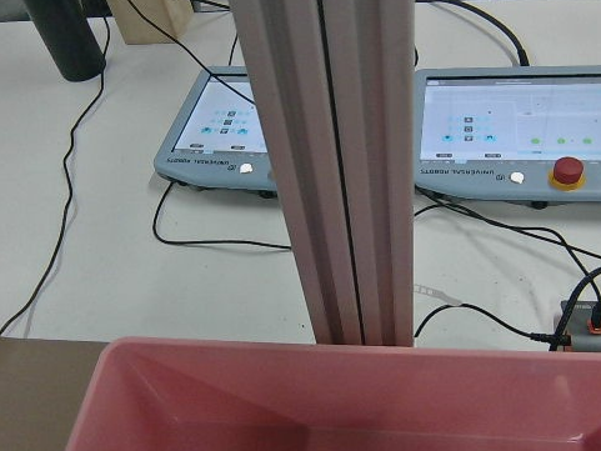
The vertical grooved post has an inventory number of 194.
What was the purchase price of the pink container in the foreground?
The purchase price of the container cannot be determined from the photo.
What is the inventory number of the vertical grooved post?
Inventory number 194
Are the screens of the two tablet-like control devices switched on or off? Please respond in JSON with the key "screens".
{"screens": "on"}
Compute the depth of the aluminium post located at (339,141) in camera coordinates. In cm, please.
24.0
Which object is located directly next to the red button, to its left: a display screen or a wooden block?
A display screen
